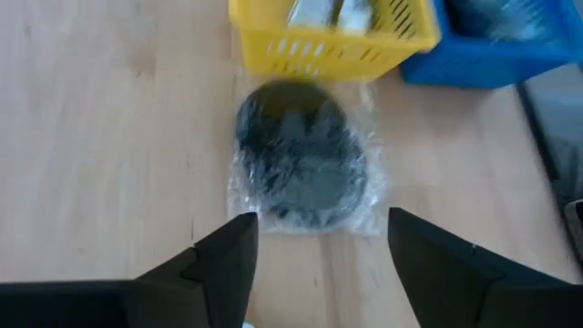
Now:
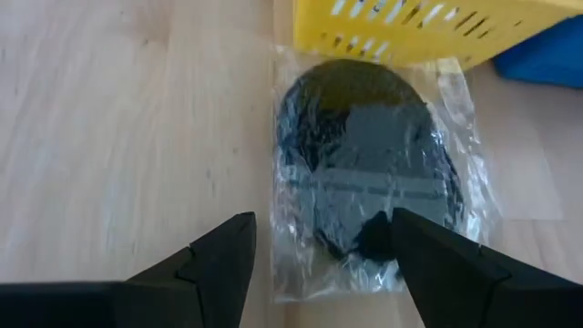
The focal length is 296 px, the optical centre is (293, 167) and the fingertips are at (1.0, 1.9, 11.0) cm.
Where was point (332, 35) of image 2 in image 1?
[273, 63]
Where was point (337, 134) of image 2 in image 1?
[275, 134]
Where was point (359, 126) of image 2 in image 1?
[293, 128]
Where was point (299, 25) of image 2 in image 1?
[247, 57]
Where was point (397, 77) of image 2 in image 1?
[321, 92]
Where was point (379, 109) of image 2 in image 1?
[307, 116]
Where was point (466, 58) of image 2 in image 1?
[368, 75]
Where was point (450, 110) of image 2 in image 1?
[358, 113]
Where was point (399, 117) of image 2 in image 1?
[321, 121]
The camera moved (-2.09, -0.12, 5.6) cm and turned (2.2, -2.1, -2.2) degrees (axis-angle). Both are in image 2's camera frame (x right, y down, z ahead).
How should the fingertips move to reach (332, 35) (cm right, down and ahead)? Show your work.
Match in image 1: (273, 63)
Lens distortion: small
Corrected for the turn = (273, 63) rotated by (-2.2, 2.1, 2.2) degrees = (288, 75)
Parallax in x = 288 − 332 = -44 px
Pixels from centre = 288 − 293 = -5 px
Depth = (focal length × move right − pixels from centre × move ahead) / parallax = (296 × (-2.09) − (-5) × 5.6) / (-44) = (-618.64 − (-28)) / (-44) = -590.64 / (-44) = 13.4 cm
Right of the camera = (x − centre x) × depth / focal length = (332 − 293) × 13.4 / 296 = 1.8 cm
Down from the camera = (y − centre y) × depth / focal length = (35 − 167) × 13.4 / 296 = -6.0 cm
From the fingertips = (right, down, depth) − fingertips = (1.8, -6.0, 13.4) − (1.0, 1.9, 11.0) = (0.8, -7.9, 2.4) cm
Would the fingertips close on that exact spot? no
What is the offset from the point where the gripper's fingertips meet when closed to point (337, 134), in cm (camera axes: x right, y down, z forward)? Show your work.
Match in image 1: (275, 134)
Lens distortion: small
Corrected for the turn = (275, 134) rotated by (-2.2, 2.1, 2.2) degrees = (287, 145)
Parallax in x = 287 − 337 = -50 px
Pixels from centre = 287 − 293 = -6 px
Depth = (focal length × move right − pixels from centre × move ahead) / parallax = (296 × (-2.09) − (-6) × 5.6) / (-50) = (-618.64 − (-33.6)) / (-50) = -585.04 / (-50) = 11.7 cm
Right of the camera = (x − centre x) × depth / focal length = (337 − 293) × 11.7 / 296 = 1.7 cm
Down from the camera = (y − centre y) × depth / focal length = (134 − 167) × 11.7 / 296 = -1.3 cm
From the fingertips = (right, down, depth) − fingertips = (1.7, -1.3, 11.7) − (1.0, 1.9, 11.0) = (0.7, -3.2, 0.7) cm
Would the fingertips close on that exact spot? no
